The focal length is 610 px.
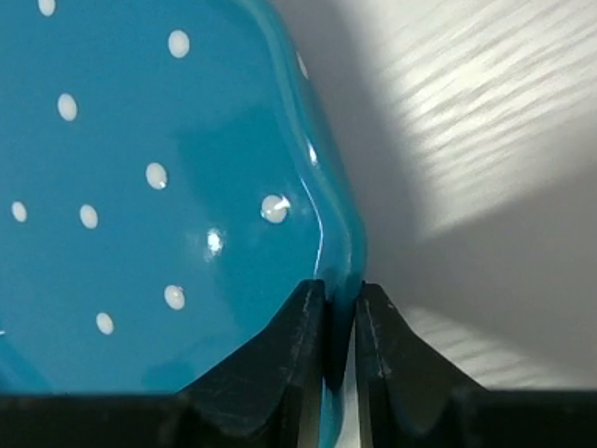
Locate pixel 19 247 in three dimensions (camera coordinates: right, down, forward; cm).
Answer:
(-9.4, 0.8, 21.3)

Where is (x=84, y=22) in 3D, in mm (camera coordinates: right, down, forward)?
(-57, -54, 167)

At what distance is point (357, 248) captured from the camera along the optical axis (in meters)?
0.13

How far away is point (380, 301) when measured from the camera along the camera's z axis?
12.4 cm

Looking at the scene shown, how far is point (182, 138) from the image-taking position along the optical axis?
0.16 meters

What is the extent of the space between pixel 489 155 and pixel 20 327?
0.18 metres

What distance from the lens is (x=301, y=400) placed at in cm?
9.0

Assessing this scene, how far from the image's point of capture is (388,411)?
7.3cm

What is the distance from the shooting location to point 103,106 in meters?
0.17

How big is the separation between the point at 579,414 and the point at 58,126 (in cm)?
17.9

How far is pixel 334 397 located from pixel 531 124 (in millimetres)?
74

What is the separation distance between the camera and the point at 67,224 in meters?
0.20

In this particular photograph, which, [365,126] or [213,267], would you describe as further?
[213,267]

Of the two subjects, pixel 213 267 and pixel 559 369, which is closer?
pixel 559 369

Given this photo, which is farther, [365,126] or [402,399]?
[365,126]

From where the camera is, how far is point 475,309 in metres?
0.14

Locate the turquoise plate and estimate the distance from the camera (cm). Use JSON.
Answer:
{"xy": [82, 137], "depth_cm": 18.0}
